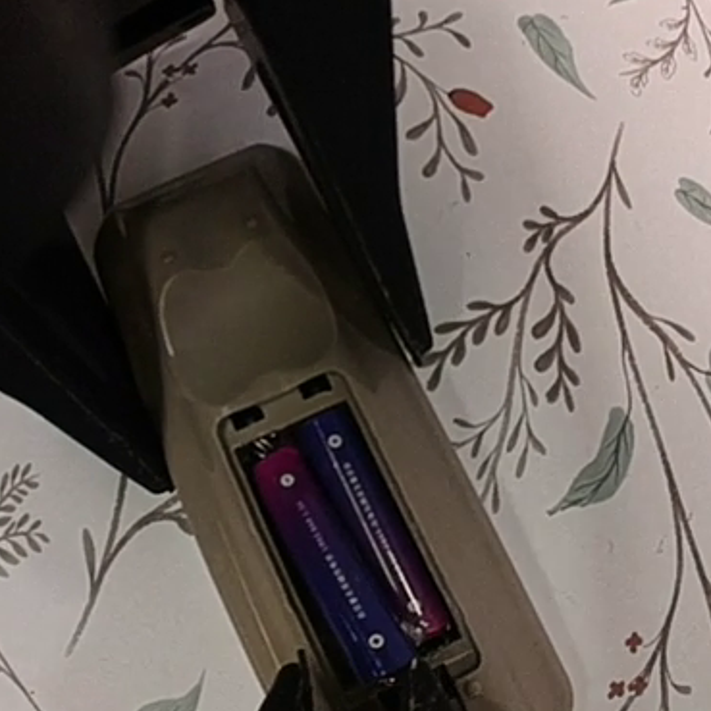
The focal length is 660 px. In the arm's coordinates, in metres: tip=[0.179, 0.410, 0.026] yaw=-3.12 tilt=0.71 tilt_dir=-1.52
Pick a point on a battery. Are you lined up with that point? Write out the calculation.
Battery: at (343, 596)
Spot straight below the gripper: (352, 641)
Error right in the image ≈ -0.001 m
Error up in the image ≈ 0.012 m
Image right, in the arm's axes = (cos(yaw), sin(yaw)) = (cos(-3.12), sin(-3.12)) = (-1.000, -0.022)
Image up, in the arm's axes = (-sin(yaw), cos(yaw)) = (0.022, -1.000)
Move = error right · image right + error up · image up = -0.001 · (-1.000, -0.022) + 0.012 · (0.022, -1.000) = (0.001, -0.012) m
Goal = tip + move = (0.179, 0.410) + (0.001, -0.012) = (0.180, 0.398) m
Length of the move = √(0.001² + (-0.012)²) = 0.012 m
Lined up (within 0.02 m)? 0.012 < 0.02, so yes
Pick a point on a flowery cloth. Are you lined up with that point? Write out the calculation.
Flowery cloth: at (677, 81)
Spot straight below the gripper: (352, 641)
Error right in the image ≈ 0.090 m
Error up in the image ≈ 0.127 m
Image right, in the arm's axes = (cos(yaw), sin(yaw)) = (cos(-3.12), sin(-3.12)) = (-1.000, -0.022)
Image up, in the arm's axes = (-sin(yaw), cos(yaw)) = (0.022, -1.000)
Move = error right · image right + error up · image up = 0.090 · (-1.000, -0.022) + 0.127 · (0.022, -1.000) = (-0.087, -0.129) m
Goal = tip + move = (0.179, 0.410) + (-0.087, -0.129) = (0.092, 0.281) m
Length of the move = √((-0.087)² + (-0.129)²) = 0.156 m
Lined up (within 0.02 m)? 0.156 ≥ 0.02, so no
